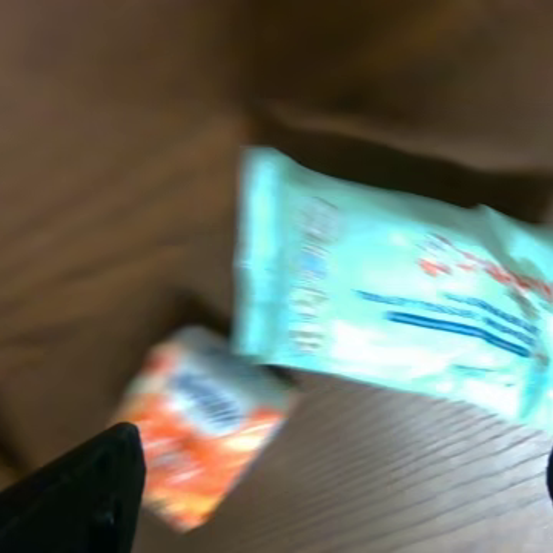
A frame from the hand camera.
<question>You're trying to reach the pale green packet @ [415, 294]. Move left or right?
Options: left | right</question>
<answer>right</answer>
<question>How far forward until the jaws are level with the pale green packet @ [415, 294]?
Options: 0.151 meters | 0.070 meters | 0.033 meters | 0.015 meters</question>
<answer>0.070 meters</answer>
